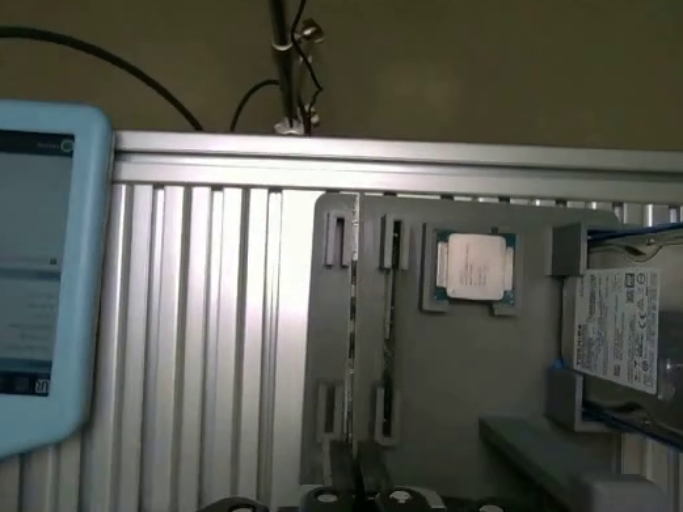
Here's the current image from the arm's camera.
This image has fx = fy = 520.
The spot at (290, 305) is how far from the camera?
34.7cm
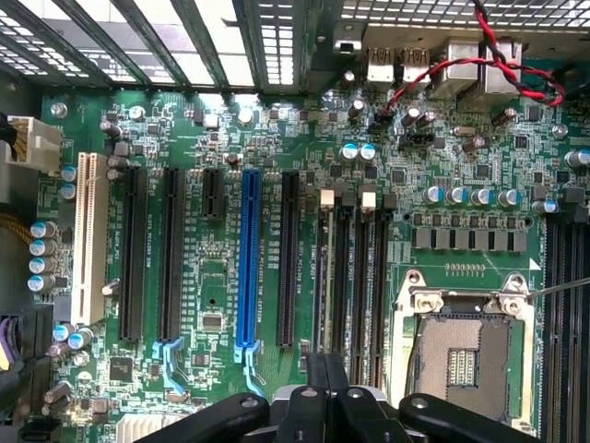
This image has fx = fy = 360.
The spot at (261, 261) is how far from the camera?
19.5cm
